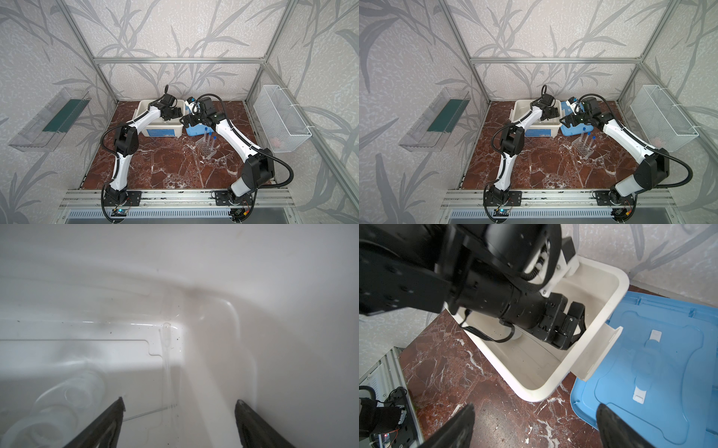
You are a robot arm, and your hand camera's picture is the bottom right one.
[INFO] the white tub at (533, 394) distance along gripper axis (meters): 0.050
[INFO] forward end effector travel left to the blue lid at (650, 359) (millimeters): 167
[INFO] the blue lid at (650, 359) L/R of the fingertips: right
